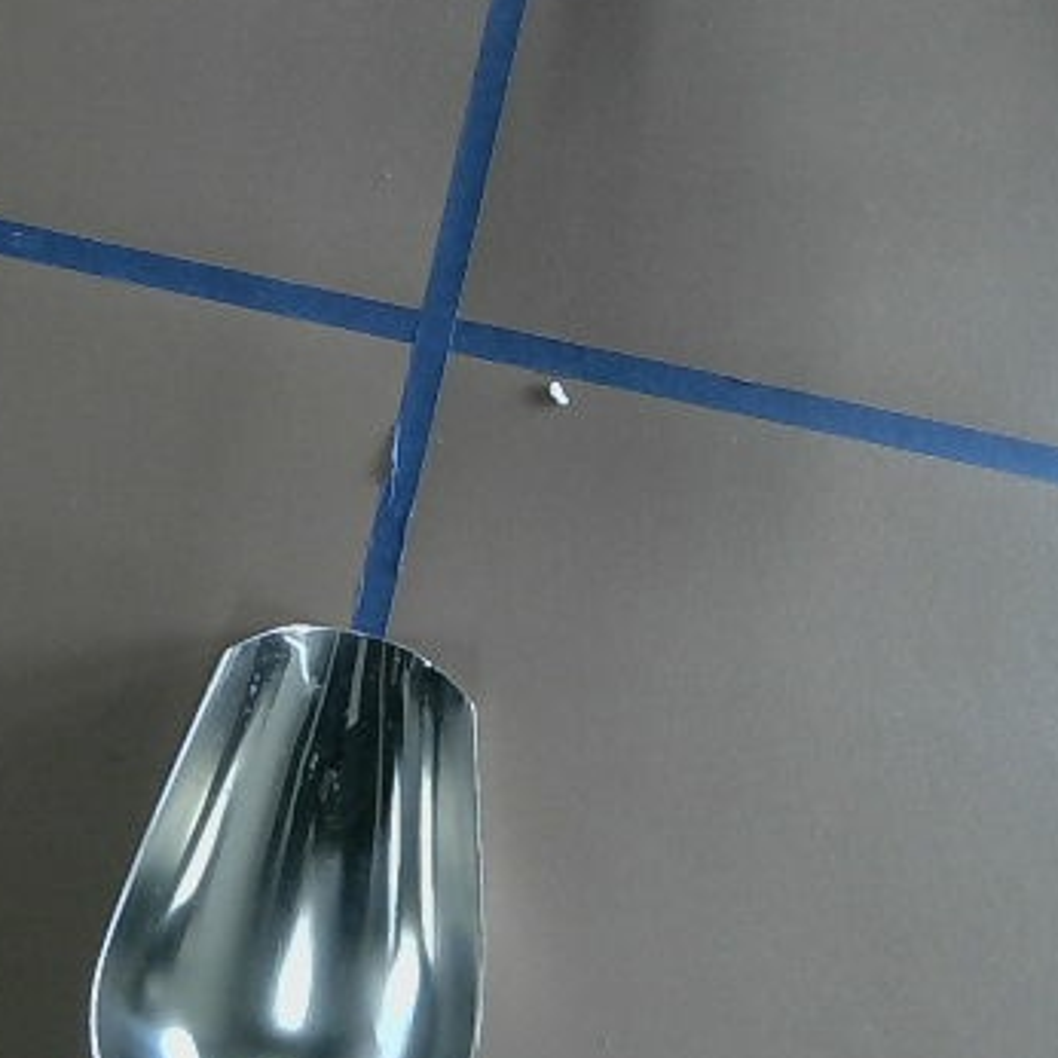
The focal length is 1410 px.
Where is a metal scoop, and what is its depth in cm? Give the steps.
Position in the image: (288, 980)
Endpoints: (99, 963), (481, 963)
Apparent span = 481 - 99 = 382 px
Real span: about 9.9 cm
Depth = focal length * real span / apparent span = 1410 * 9.9 / 382 = 36.5 cm
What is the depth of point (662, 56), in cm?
41.5
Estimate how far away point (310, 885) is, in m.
0.373
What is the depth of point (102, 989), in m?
0.355
